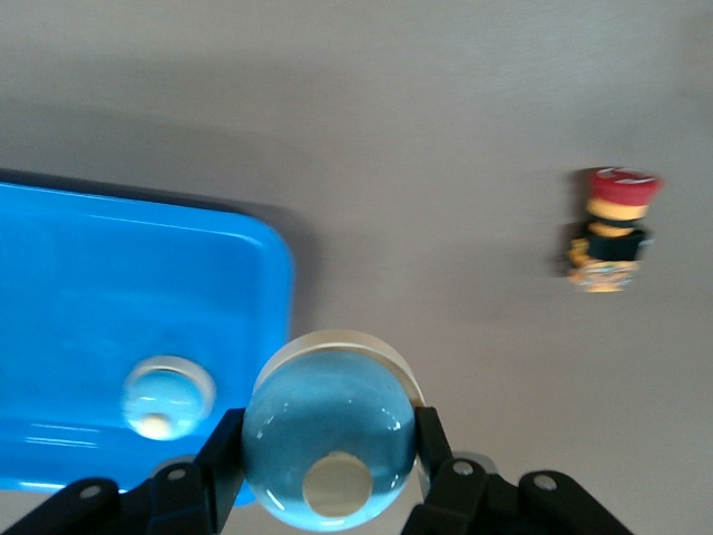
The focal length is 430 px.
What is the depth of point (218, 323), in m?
0.320
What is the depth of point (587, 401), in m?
0.363
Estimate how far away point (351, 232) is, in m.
0.295
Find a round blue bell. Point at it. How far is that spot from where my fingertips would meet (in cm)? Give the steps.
Where the fingertips would meet: pixel (330, 426), depth ≈ 16.4 cm
Round blue bell: pixel (330, 445), depth ≈ 12.3 cm
Forward = object depth - fingertip depth = 12.3 - 16.4 = -4.1 cm
Right of the fingertips ≈ 0.3 cm
Down from the fingertips ≈ -0.9 cm
Total distance = sqrt(forward^2 + right^2 + down^2) = sqrt((-4.1)^2 + 0.3^2 + (-0.9)^2) = 4.2 cm
